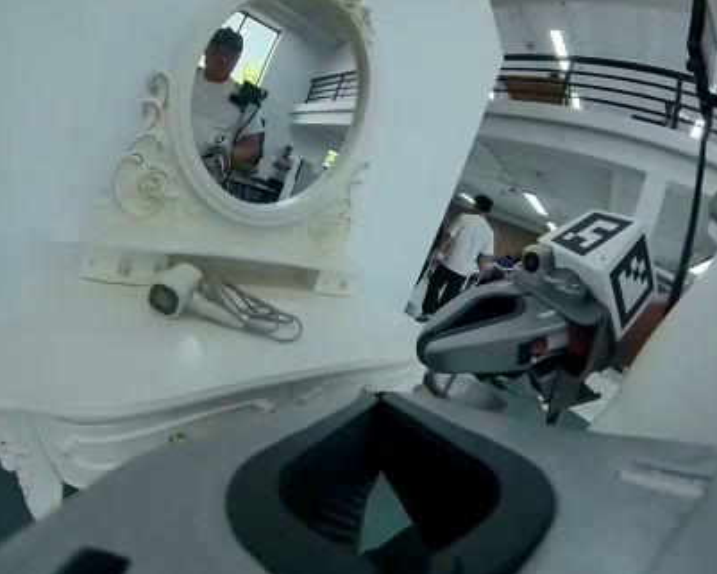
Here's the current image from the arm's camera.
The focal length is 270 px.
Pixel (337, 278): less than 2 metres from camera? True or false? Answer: true
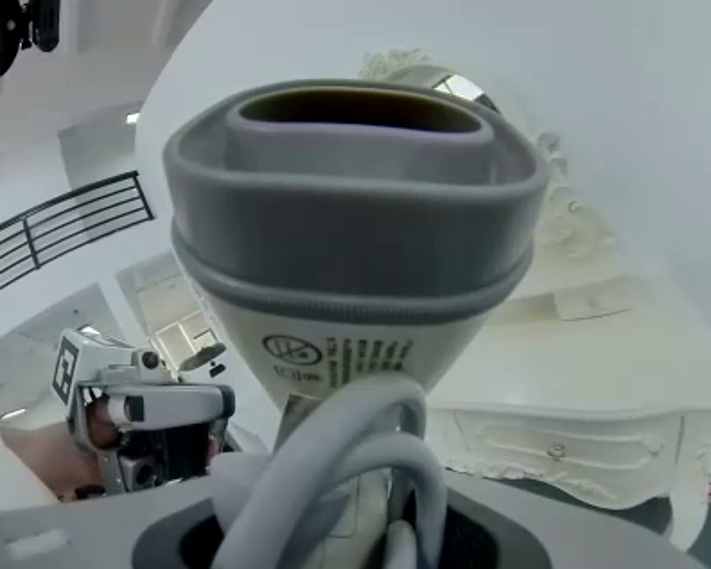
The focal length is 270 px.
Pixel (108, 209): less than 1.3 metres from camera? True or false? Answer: false
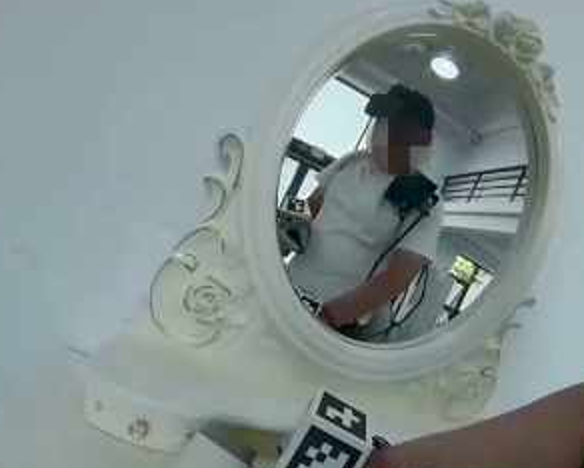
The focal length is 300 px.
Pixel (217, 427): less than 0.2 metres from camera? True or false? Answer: false
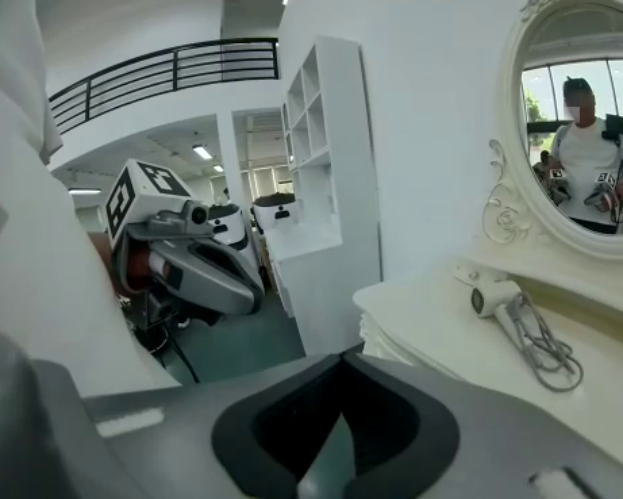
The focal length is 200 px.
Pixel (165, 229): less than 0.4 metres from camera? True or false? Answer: true
